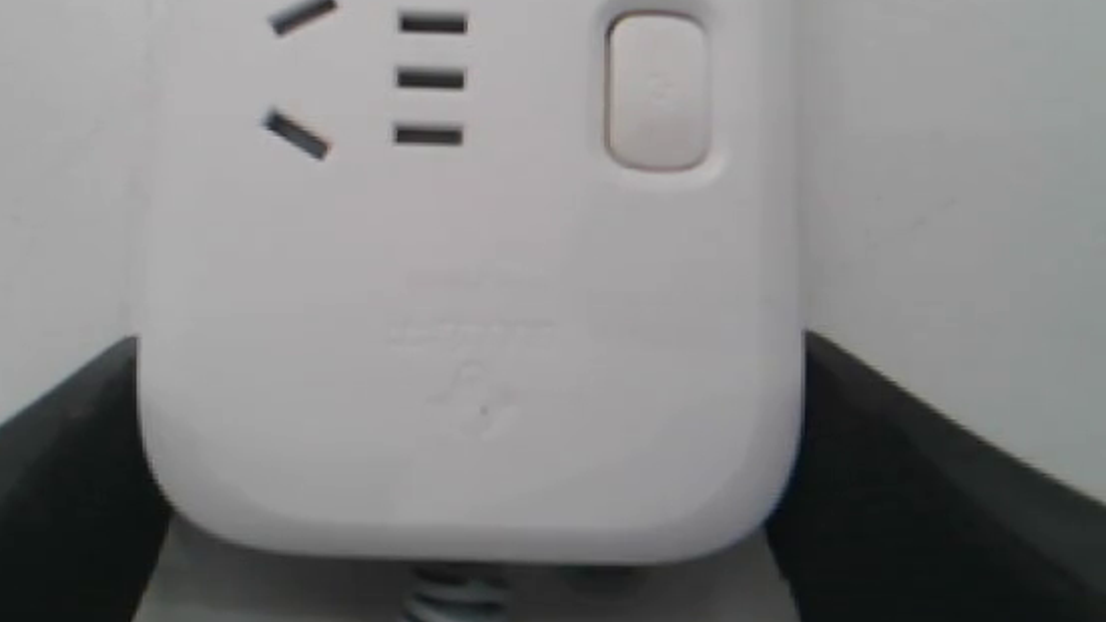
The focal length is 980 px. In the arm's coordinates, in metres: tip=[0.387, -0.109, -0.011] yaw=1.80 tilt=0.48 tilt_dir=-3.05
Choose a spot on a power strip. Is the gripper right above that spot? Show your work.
Power strip: at (474, 247)
Where the gripper would land: (473, 445)
Error right in the picture ≈ -0.002 m
Error up in the picture ≈ 0.022 m
Picture right, in the arm's axes = (cos(yaw), sin(yaw)) = (cos(1.80), sin(1.80)) = (-0.227, 0.974)
Picture up, in the arm's axes = (-sin(yaw), cos(yaw)) = (-0.974, -0.227)
Move = error right × picture right + error up × picture up = -0.002 × (-0.227, 0.974) + 0.022 × (-0.974, -0.227) = (-0.021, -0.007) m
Target = tip + move = (0.387, -0.109) + (-0.021, -0.007) = (0.366, -0.116) m
Distance to move = √((-0.021)² + (-0.007)²) = 0.022 m
Lined up (within 0.02 m)? 0.022 ≥ 0.02, so no
